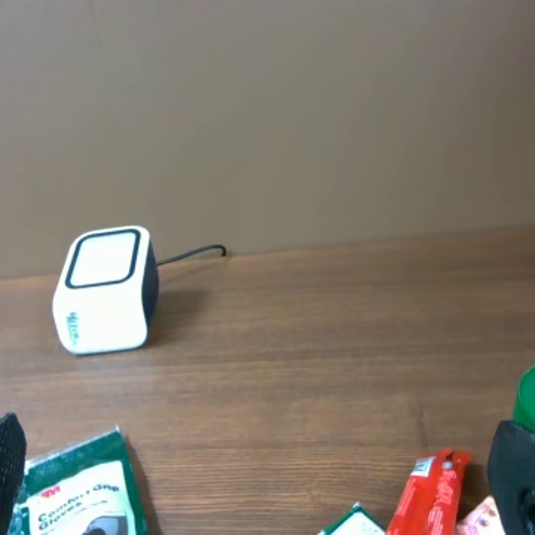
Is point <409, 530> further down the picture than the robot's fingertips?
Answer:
yes
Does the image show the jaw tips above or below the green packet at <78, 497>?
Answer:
above
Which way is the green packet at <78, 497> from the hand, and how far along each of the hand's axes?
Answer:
110mm left, 178mm down and 135mm forward
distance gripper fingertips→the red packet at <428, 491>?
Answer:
~207mm
